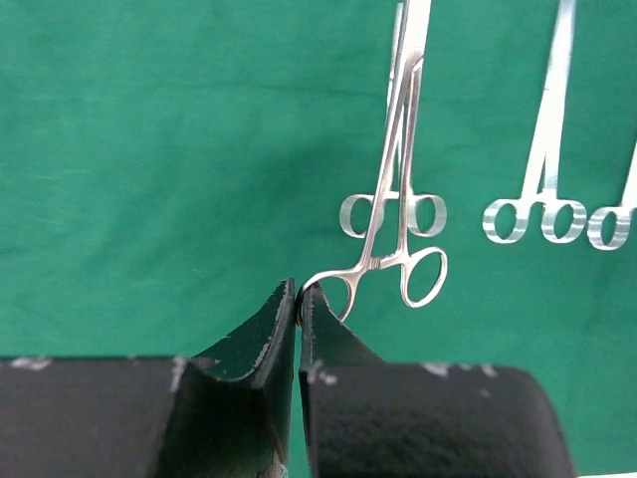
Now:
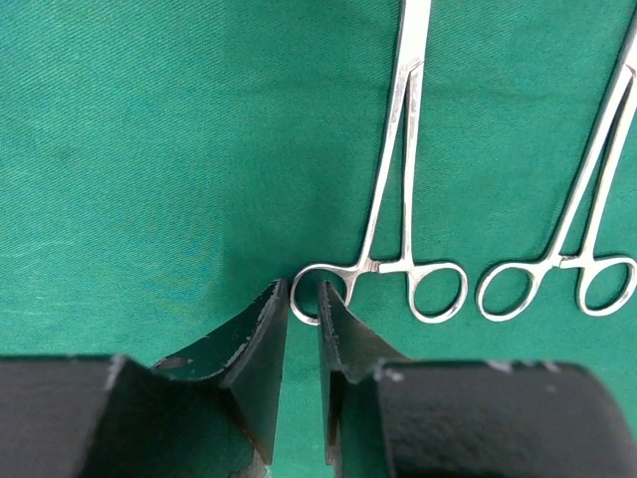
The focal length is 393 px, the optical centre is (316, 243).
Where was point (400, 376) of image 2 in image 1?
on the gripper
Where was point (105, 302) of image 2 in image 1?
[101, 214]
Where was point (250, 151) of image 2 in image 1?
[199, 117]
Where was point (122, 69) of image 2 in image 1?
[134, 70]
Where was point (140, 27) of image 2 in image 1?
[146, 50]
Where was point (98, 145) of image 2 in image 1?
[114, 110]
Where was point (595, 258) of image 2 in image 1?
[412, 194]
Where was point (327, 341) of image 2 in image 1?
on the gripper
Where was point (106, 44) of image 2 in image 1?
[127, 57]
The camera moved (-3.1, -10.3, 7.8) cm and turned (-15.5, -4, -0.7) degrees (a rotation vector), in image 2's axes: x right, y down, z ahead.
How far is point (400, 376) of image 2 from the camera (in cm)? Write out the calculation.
In image 1: it moves with the camera, so can't triangulate
Estimated depth ≈ 3.3 cm
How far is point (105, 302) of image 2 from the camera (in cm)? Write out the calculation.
In image 1: (101, 214)
Lens distortion: small
Without the rotation = (101, 214) rotated by (15.5, 4, 0.7) degrees = (125, 103)
Shift in y = 103 − 302 = -199 px
Pixels from centre = 103 − 243 = -140 px
Depth = (focal length × move down − pixels from centre × move ahead) / shift = (393 × (-10.3) − (-140) × 7.8) / (-199) = (-4047.9 − (-1092)) / (-199) = -2955.9 / (-199) = 14.9 cm
